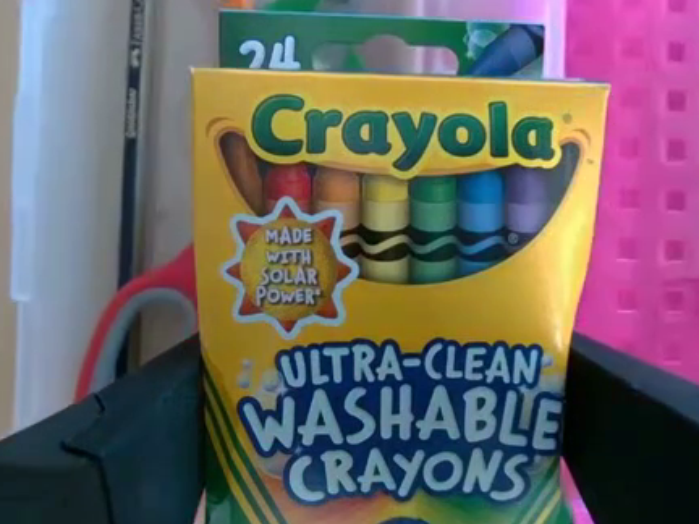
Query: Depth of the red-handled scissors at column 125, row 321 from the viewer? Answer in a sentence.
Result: The estimated depth of the red-handled scissors at column 125, row 321 from the camera is 142 mm.
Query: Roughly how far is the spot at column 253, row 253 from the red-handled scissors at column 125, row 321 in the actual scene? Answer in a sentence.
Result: The distance of the spot at column 253, row 253 from the red-handled scissors at column 125, row 321 is about 77 mm.
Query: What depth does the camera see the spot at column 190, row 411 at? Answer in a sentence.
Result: Seen from the camera, the spot at column 190, row 411 lies at a depth of 84 mm.
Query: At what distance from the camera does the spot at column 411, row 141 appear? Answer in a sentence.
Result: Looking through the camera, the spot at column 411, row 141 is about 81 mm away.
